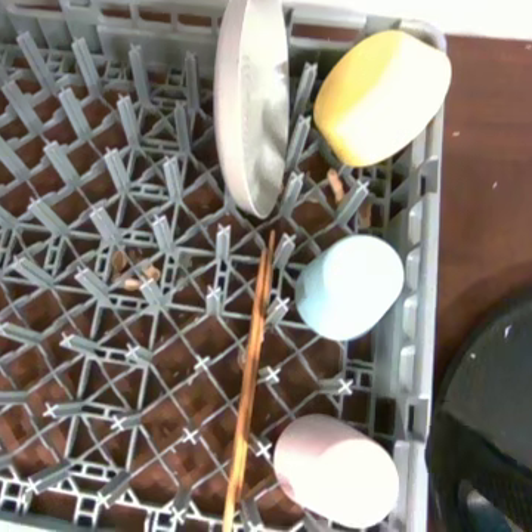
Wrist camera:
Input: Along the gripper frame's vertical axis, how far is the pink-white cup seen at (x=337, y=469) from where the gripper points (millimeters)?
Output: The up/down move of the end effector in its own frame that lines it up with the pink-white cup seen at (x=337, y=469) is 192 mm down.
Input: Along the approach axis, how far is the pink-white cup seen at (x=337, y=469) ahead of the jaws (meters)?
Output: For the fingertips to be even with the pink-white cup seen at (x=337, y=469), the arm must advance 0.159 m.
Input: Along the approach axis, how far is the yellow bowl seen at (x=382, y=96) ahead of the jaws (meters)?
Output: For the fingertips to be even with the yellow bowl seen at (x=382, y=96), the arm must advance 0.332 m.
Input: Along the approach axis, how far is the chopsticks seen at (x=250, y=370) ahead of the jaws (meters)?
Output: For the fingertips to be even with the chopsticks seen at (x=250, y=370), the arm must advance 0.268 m.
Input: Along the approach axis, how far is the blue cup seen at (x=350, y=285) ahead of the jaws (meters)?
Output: For the fingertips to be even with the blue cup seen at (x=350, y=285), the arm must advance 0.230 m.
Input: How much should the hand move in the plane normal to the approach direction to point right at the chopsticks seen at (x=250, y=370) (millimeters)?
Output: To line the gripper up with the chopsticks seen at (x=250, y=370) in its own frame, it should move 45 mm to the right and 195 mm down.
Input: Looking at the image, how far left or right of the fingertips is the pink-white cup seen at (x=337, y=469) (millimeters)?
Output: The horizontal offset in the image from the tool tip to the pink-white cup seen at (x=337, y=469) is 94 mm to the right.
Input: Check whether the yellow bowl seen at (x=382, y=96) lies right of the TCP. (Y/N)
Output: Y.
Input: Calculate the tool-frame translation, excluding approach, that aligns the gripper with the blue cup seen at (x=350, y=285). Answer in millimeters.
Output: To line the gripper up with the blue cup seen at (x=350, y=285) in its own frame, it should move 108 mm to the right and 90 mm down.
